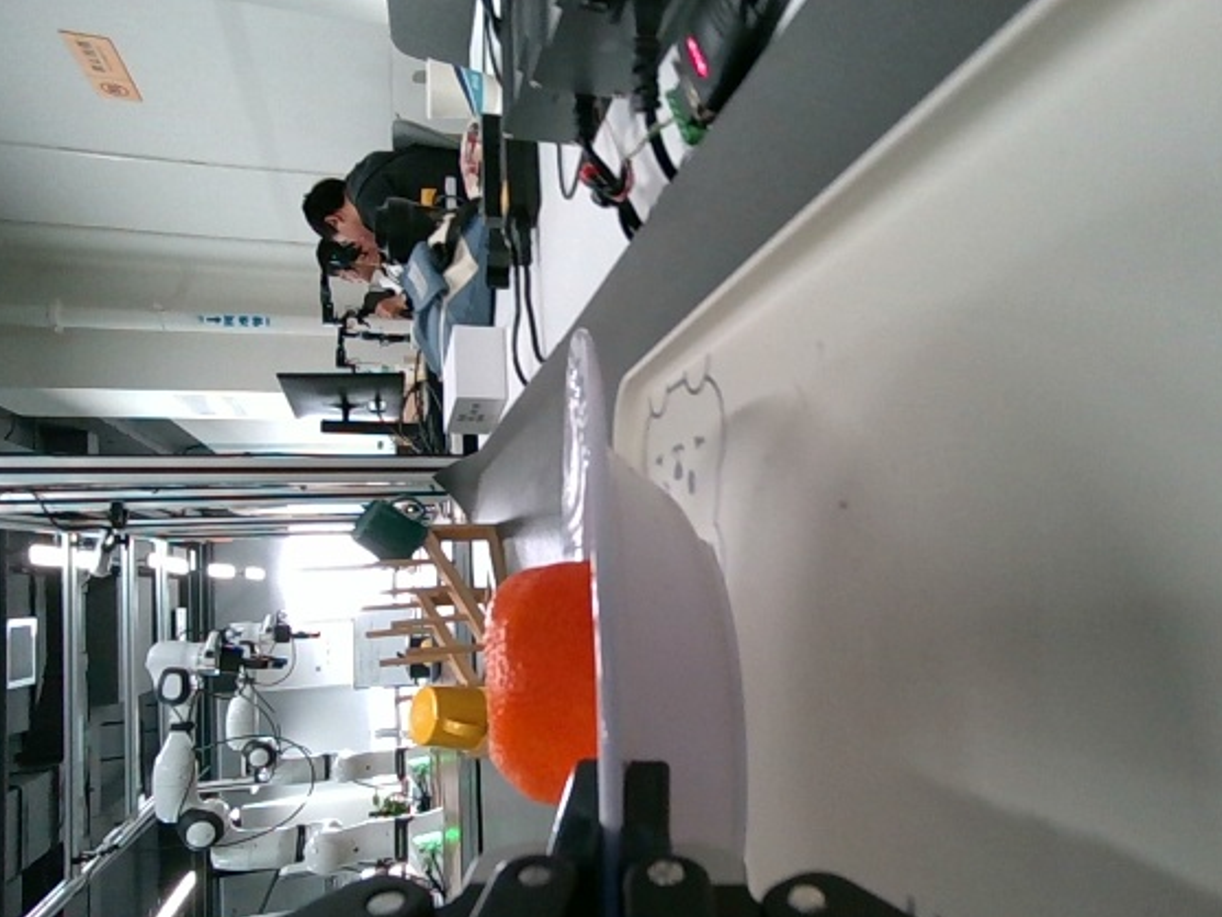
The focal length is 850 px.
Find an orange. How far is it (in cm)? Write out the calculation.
Position in the image: (538, 646)
Edge pixels: (540, 567), (540, 801)
Apparent size = 801 - 567 = 234 px
Actual size: about 5.9 cm
Depth = focal length * actual size / apparent size = 850 * 5.9 / 234 = 21.4 cm
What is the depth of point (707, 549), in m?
0.201
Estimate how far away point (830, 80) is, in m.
0.252
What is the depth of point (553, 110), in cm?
53.2
